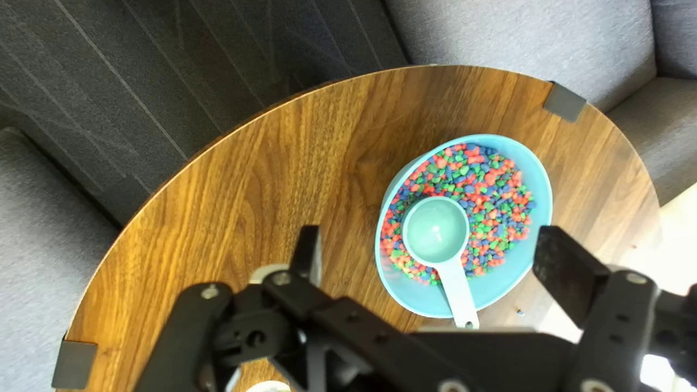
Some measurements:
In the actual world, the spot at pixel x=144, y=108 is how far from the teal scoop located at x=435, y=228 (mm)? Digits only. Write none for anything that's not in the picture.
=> 969
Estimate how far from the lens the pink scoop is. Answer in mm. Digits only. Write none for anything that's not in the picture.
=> none
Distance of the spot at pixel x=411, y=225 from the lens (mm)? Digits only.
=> 357
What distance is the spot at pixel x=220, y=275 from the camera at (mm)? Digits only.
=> 366
